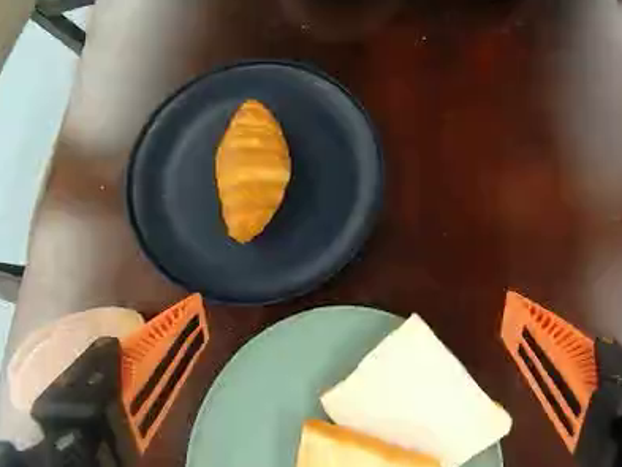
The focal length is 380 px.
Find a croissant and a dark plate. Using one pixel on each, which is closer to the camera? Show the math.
Croissant: pixel (254, 168), depth ≈ 34.2 cm
Dark plate: pixel (337, 181), depth ≈ 38.1 cm
Depths: 34.2 < 38.1
Answer: croissant
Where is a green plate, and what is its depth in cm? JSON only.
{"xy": [228, 464], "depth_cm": 31.8}
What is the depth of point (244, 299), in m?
0.345
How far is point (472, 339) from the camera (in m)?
0.346
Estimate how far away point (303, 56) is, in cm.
42.2
